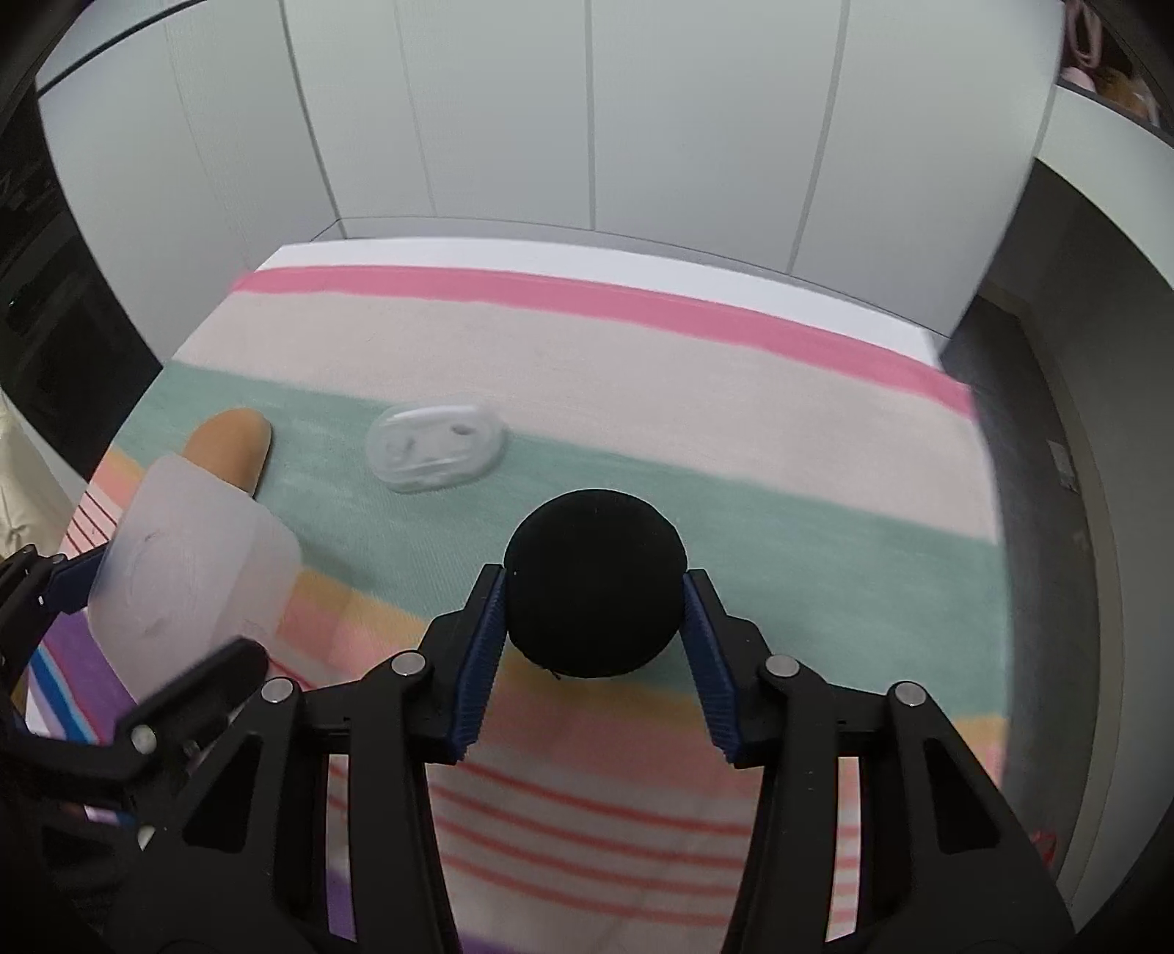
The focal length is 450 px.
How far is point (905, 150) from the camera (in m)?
0.538
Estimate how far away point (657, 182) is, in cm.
83.0
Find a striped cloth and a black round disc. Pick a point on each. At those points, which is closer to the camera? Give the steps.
Striped cloth: at (817, 468), depth ≈ 17.7 cm
Black round disc: at (596, 564), depth ≈ 11.6 cm
Compare the depths: 11.6 < 17.7
Closer to the camera: black round disc
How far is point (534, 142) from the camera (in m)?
0.832
